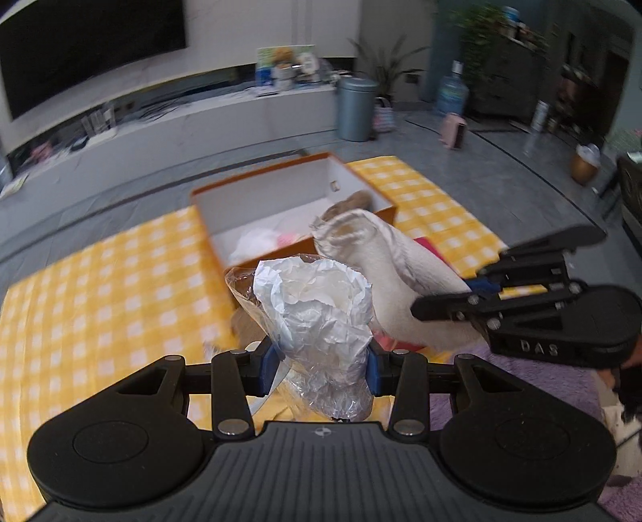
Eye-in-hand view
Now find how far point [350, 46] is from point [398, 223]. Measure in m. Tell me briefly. A string stretched from point [398, 223] to point [350, 46] would measure 1.75 m.
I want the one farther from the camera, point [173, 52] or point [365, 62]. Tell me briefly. Between point [173, 52] and point [365, 62], the greater distance from the camera belongs to point [365, 62].
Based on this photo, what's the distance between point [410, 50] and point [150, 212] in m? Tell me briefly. In the real scene, point [410, 50] and point [150, 212] are separated by 2.13 m, point to point.
